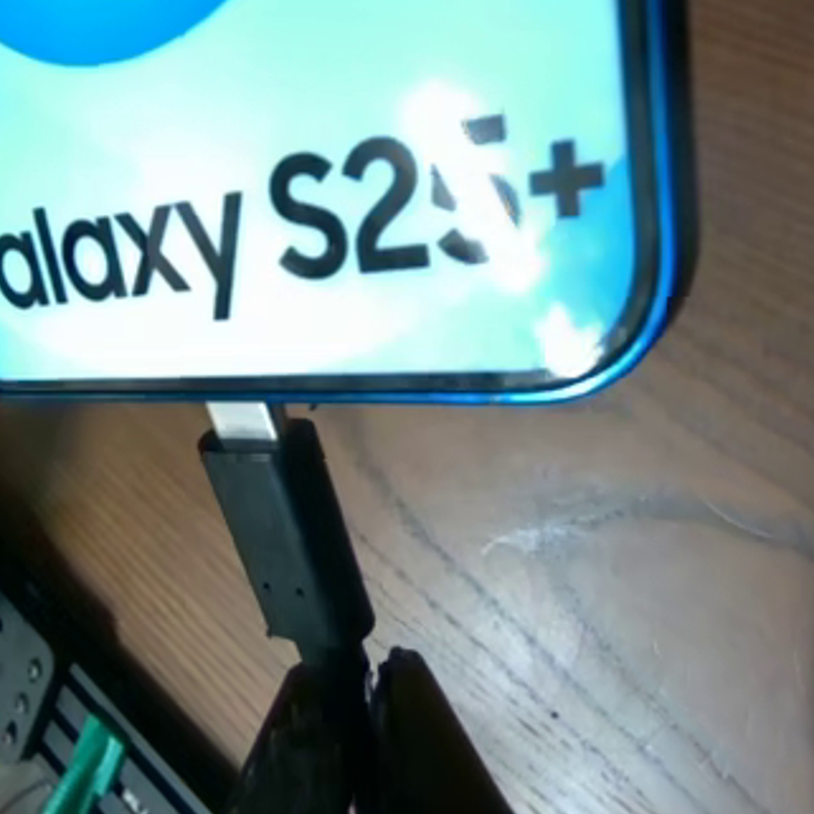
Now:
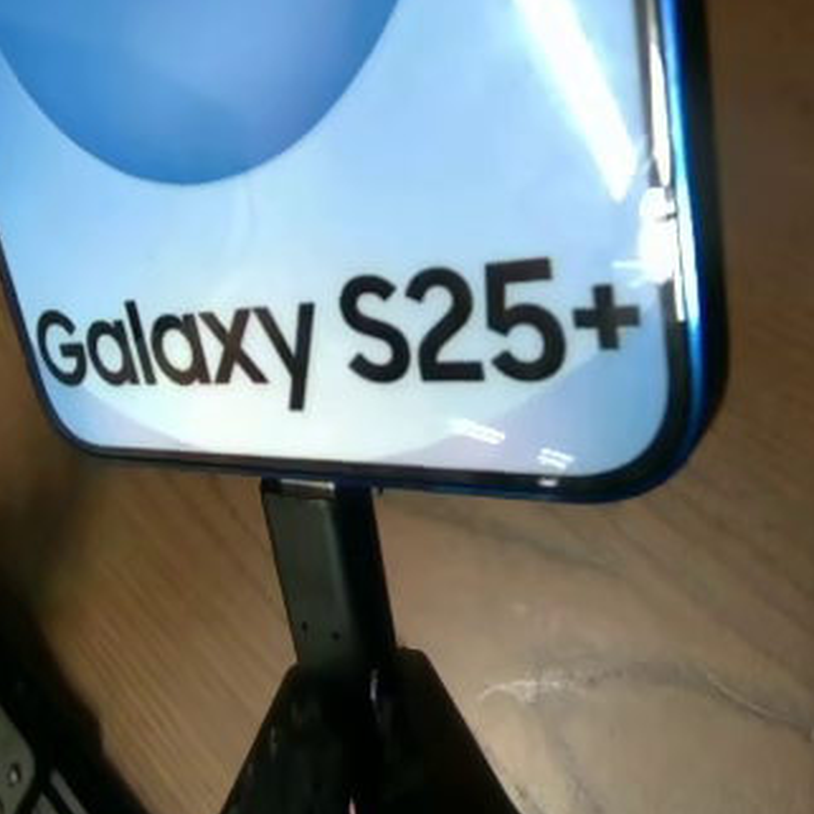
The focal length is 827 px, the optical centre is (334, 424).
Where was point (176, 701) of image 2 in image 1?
[185, 586]
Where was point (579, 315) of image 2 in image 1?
moved
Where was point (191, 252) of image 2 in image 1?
moved
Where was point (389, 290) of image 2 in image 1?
moved
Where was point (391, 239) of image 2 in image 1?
moved
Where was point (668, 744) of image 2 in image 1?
[672, 576]
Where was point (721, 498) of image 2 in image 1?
[718, 325]
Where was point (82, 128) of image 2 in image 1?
moved
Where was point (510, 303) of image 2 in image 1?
moved
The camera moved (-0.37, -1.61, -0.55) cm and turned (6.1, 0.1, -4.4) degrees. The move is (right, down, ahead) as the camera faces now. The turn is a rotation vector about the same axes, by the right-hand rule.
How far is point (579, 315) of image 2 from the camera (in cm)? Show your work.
Same point in image 1: it moved, so can't triangulate
Depth ≈ 5.8 cm
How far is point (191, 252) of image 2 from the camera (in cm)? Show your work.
Same point in image 1: it moved, so can't triangulate
Depth ≈ 7.0 cm
